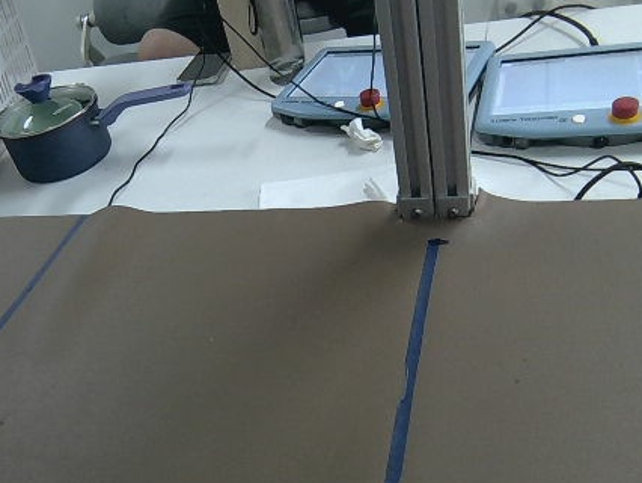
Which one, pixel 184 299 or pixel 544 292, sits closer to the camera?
pixel 544 292

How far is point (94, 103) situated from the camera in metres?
1.098

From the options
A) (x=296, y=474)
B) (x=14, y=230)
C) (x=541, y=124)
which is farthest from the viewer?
(x=541, y=124)

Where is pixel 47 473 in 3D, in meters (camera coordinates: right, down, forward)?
(-0.203, 0.171, 0.496)

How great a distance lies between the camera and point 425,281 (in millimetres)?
589

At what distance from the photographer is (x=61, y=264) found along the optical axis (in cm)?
71.6

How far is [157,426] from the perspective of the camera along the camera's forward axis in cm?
51.4

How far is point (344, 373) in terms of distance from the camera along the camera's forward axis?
20.59 inches

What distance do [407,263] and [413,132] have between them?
0.112 metres

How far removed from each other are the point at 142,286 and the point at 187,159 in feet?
1.451

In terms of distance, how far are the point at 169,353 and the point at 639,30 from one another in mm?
885

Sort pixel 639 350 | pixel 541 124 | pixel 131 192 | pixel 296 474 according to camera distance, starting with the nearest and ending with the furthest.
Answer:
pixel 296 474 < pixel 639 350 < pixel 541 124 < pixel 131 192

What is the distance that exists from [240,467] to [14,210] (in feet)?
2.405

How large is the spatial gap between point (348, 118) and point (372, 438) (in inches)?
24.33

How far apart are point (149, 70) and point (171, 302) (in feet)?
2.833

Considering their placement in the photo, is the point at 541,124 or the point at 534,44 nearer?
the point at 541,124

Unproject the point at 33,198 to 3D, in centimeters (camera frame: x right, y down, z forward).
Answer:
(-44.5, -6.7, 106.1)

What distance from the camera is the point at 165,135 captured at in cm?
115.0

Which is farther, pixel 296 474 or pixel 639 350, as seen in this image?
pixel 639 350

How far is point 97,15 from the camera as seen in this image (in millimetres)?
2379

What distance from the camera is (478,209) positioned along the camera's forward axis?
25.37 inches

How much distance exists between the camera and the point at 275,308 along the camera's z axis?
59.8 cm

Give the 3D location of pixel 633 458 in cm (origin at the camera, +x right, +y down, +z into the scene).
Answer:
(18.9, 13.1, 42.6)
